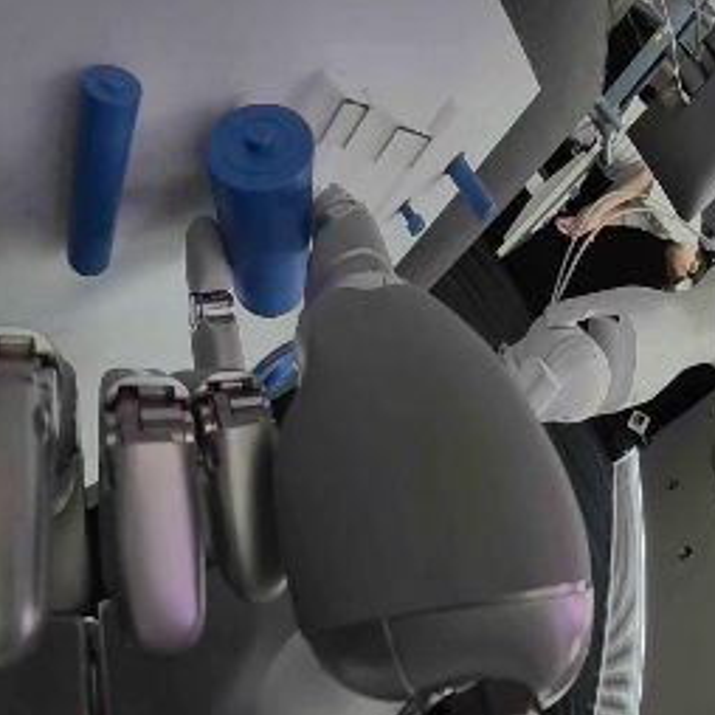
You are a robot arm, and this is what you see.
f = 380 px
From where this photo was taken, how far away is the thinner blue rod at (97, 161)? Answer in millimeters. 67 millimetres
From where this photo was taken, how far away is the point at (49, 114)? Answer in millimeters. 61 millimetres
From where this photo was taken, how far away is the point at (156, 347)? Answer in millimeters. 177 millimetres
From where this photo was taken, how far away is the point at (32, 32)? Answer in millimeters. 45 millimetres
From where this photo was taken, how far away is the point at (434, 161)? Answer in millimeters. 239 millimetres
From where this photo was taken, how far away is the point at (220, 85)? Answer in millimeters. 94 millimetres
In this picture, how far from the camera is the point at (144, 313)? Answer in millimeters. 151 millimetres
depth of the point at (505, 46)
Answer in millimeters. 193 millimetres
